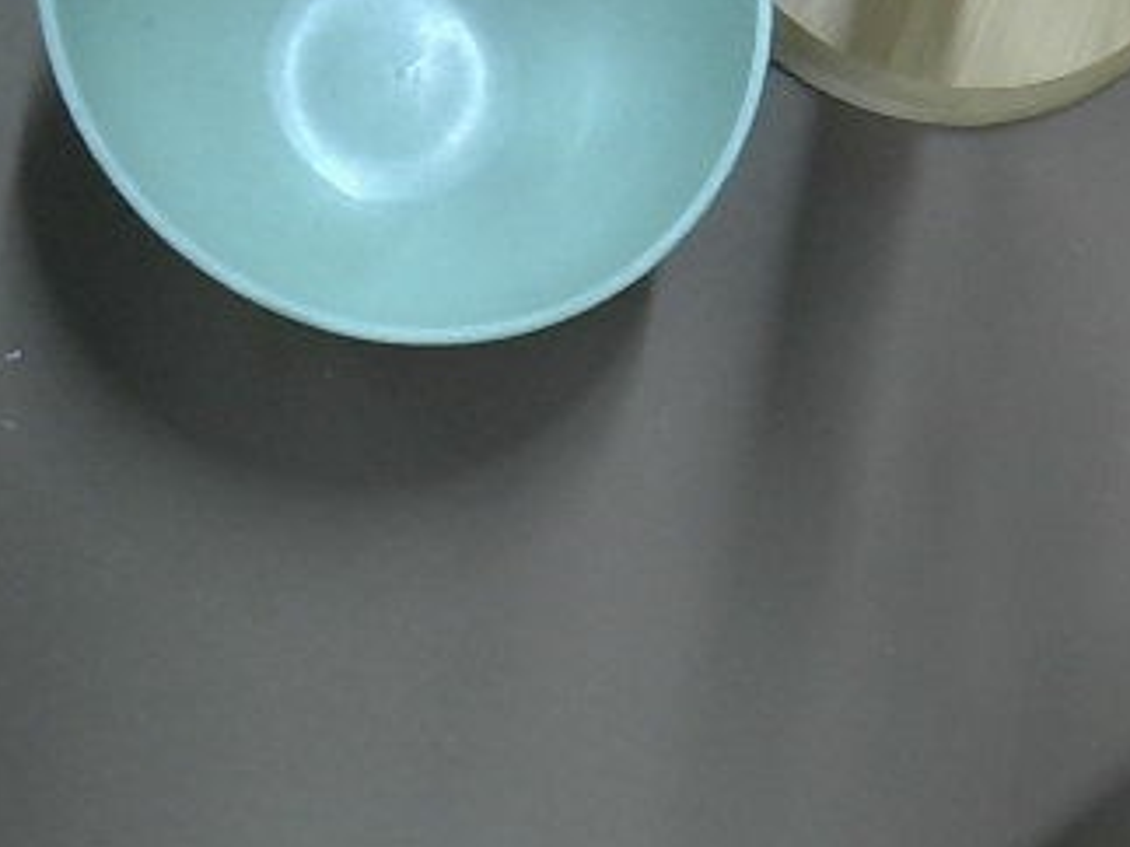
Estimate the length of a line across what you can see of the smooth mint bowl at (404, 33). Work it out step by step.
True size ≈ 13.2 cm
Edge pixels: (50, 52), (767, 52)
Apparent size = 767 − 50 = 717 px
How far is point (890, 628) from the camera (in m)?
0.370
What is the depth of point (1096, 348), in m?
0.382
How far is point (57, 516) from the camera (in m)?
0.335
